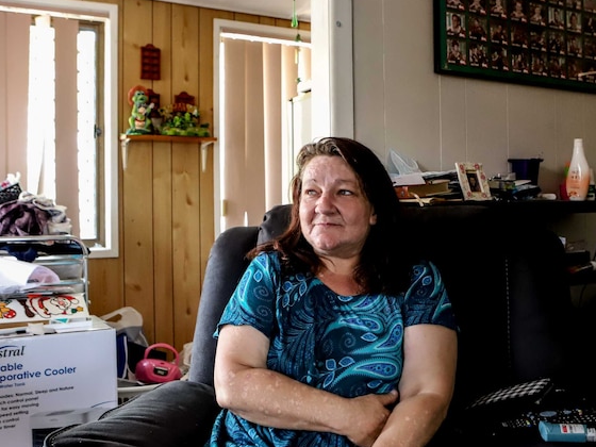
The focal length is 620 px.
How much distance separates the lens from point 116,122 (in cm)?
376

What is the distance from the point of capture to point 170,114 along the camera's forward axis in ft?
12.5

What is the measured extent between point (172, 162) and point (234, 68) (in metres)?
0.75

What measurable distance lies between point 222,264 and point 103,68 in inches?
102

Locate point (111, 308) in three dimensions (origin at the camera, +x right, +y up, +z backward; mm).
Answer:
(-1107, -502, -3755)

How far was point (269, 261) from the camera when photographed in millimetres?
1444

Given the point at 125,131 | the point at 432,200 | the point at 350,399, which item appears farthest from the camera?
the point at 125,131

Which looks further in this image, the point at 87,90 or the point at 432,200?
the point at 87,90

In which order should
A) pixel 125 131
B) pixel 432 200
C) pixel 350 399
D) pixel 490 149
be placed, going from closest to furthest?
pixel 350 399 < pixel 432 200 < pixel 490 149 < pixel 125 131

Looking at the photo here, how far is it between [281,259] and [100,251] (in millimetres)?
2523

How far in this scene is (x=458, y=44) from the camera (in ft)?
7.07

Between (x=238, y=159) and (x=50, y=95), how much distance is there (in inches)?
46.1

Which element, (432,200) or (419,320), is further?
(432,200)

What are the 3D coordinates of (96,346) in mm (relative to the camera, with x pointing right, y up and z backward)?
(-667, -407, -2100)

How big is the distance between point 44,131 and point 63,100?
0.69 ft

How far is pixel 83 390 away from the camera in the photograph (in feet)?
6.81

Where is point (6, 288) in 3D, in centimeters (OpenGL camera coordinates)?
(-97, -22, -214)

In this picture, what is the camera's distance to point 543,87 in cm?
236

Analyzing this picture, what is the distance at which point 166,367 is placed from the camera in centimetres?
301

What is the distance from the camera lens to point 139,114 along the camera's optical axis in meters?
3.68

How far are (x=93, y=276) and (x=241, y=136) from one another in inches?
49.7

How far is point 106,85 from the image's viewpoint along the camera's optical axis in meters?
3.76

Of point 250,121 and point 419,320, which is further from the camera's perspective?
point 250,121
